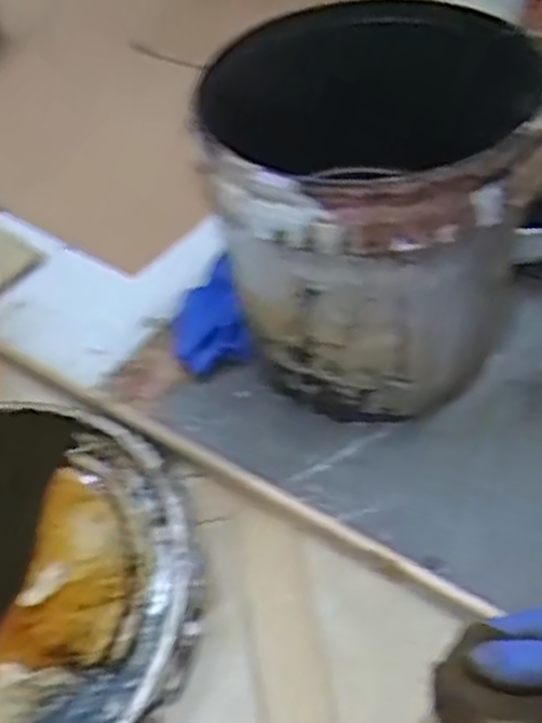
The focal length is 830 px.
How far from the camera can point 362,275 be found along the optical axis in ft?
1.498

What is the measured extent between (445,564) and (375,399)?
0.116m

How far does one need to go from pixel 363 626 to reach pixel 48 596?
18.5 cm

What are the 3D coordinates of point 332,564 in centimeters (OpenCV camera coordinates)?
(3.7, 12.3, 49.3)

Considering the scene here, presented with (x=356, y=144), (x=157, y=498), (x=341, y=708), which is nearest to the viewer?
(x=341, y=708)

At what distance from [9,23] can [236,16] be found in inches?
13.88

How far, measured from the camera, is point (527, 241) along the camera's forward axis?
628 millimetres

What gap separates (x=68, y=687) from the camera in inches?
17.35

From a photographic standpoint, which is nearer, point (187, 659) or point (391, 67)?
point (187, 659)

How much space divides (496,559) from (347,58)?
33.2cm

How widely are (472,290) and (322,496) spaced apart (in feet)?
0.521

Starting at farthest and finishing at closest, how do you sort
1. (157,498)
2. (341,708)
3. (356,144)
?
(356,144) → (157,498) → (341,708)

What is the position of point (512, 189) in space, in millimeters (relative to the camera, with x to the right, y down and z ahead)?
(126, -89, 440)

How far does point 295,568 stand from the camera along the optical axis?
499mm

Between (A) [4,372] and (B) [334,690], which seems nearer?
(B) [334,690]

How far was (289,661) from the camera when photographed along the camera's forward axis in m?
0.458

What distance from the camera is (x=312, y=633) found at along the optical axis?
1.539 feet

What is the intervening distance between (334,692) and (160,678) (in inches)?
3.76

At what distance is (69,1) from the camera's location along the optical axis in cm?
124.7

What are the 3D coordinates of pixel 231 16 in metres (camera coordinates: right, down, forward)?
(-0.055, -0.478, 1.199)

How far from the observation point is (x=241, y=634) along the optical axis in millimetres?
471

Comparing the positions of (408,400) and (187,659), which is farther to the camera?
(408,400)

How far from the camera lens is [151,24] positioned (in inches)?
49.22
